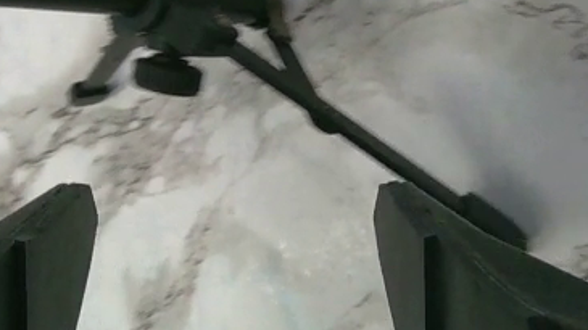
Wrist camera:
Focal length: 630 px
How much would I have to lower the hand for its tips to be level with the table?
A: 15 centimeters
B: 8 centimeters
B
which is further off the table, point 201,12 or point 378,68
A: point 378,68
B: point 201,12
B
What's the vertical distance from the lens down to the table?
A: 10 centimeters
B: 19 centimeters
B
